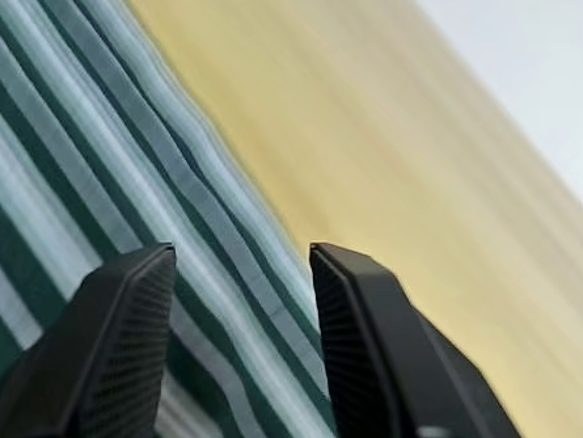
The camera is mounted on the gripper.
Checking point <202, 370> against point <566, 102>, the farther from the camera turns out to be point <566, 102>.
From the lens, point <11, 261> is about 100 mm away.
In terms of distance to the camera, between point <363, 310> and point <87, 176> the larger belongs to point <87, 176>.
